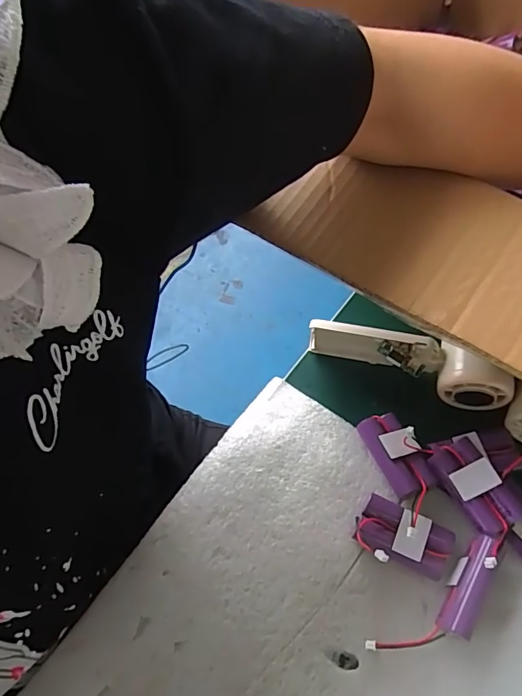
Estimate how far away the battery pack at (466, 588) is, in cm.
31.1
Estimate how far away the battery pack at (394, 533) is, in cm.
33.0
